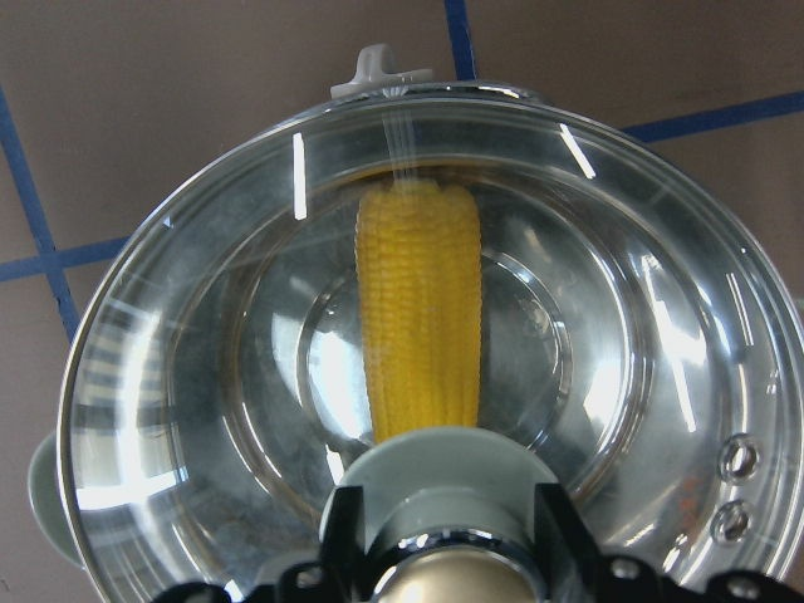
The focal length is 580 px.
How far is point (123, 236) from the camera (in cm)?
31.5
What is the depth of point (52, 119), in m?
0.301
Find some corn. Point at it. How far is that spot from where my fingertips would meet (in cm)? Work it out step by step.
Where the fingertips would meet: at (448, 515), depth ≈ 16.0 cm
Corn: at (417, 245), depth ≈ 21.9 cm
Forward = object depth - fingertip depth = 21.9 - 16.0 = 5.9 cm
Right of the fingertips ≈ -0.8 cm
Down from the fingertips ≈ -8.0 cm
Distance = √(forward² + right² + down²) = √(5.9² + (-0.8)² + (-8.0)²) = 10.0 cm
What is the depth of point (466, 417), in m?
0.246
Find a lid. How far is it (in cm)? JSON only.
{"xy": [641, 342], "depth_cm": 26.1}
